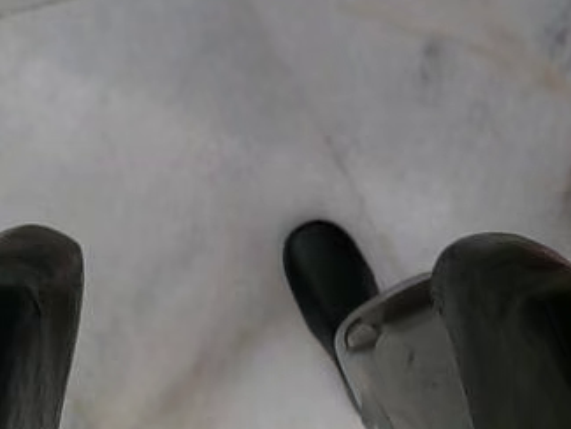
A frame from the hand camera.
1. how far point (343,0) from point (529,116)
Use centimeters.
about 19.5 centimeters
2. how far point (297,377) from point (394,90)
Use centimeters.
about 27.3 centimeters
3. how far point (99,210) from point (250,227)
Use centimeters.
about 13.9 centimeters
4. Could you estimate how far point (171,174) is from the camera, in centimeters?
about 63.7 centimeters
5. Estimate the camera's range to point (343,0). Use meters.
about 0.640 meters
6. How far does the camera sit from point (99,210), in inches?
about 25.0 inches
